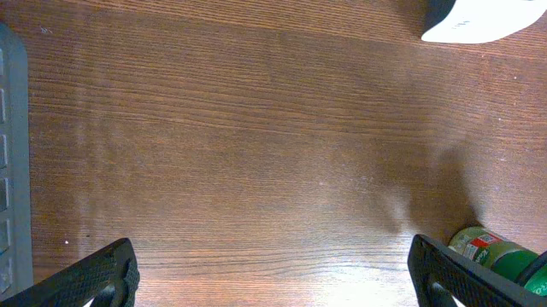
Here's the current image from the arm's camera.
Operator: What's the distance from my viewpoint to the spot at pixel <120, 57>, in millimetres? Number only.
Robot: 267
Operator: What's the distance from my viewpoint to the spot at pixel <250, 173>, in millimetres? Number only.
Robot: 301
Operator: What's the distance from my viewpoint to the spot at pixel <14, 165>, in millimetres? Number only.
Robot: 249
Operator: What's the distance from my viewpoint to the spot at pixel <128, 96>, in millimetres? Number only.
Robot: 273
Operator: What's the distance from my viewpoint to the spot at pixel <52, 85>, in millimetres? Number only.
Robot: 263
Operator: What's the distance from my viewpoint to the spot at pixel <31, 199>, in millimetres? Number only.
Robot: 277
